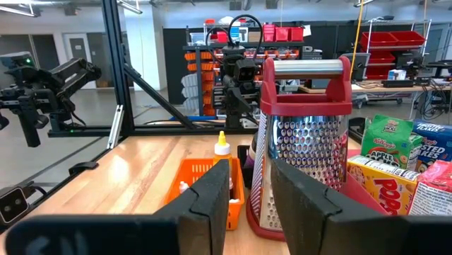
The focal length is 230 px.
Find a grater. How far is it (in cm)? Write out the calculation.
Location: (304, 123)
Edge pixels: (257, 141), (346, 152)
Apparent span = √((346 − 257)² + (152 − 141)²) = 90 px
True span ≈ 11.8 cm
Depth = focal length × true span ÷ apparent span = 230 × 11.8 ÷ 90 = 30.2 cm
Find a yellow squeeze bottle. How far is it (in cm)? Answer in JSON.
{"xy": [222, 145], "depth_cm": 40.5}
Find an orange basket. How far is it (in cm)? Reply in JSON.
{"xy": [193, 166], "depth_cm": 45.4}
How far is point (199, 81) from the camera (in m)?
2.75
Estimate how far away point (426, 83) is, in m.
2.27
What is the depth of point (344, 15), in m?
4.36
